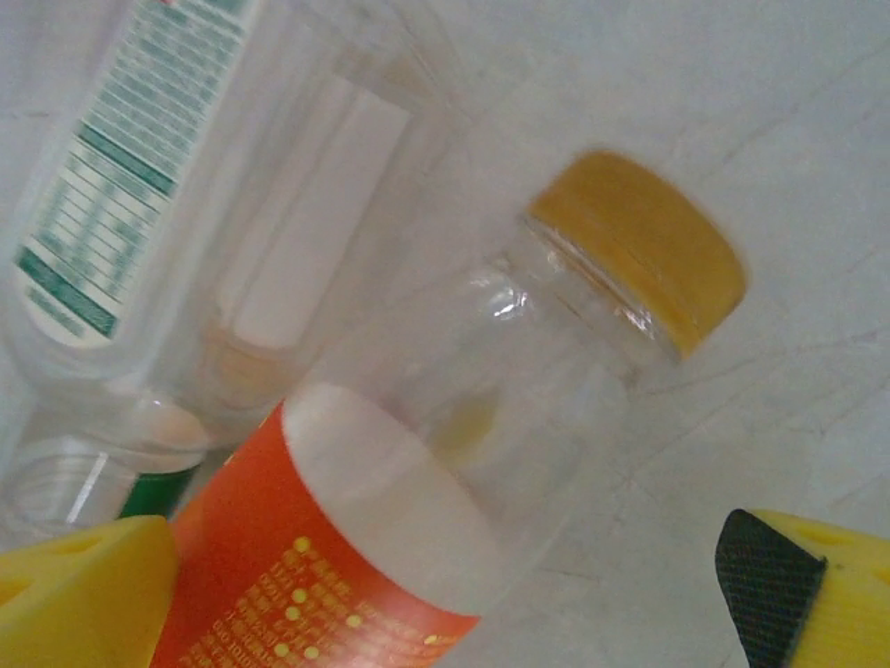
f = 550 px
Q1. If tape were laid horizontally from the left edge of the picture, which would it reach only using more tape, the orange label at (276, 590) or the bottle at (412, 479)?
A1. the bottle

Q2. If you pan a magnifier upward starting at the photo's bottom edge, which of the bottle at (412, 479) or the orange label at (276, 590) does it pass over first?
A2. the orange label

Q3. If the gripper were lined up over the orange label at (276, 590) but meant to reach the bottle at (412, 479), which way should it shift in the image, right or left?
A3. right

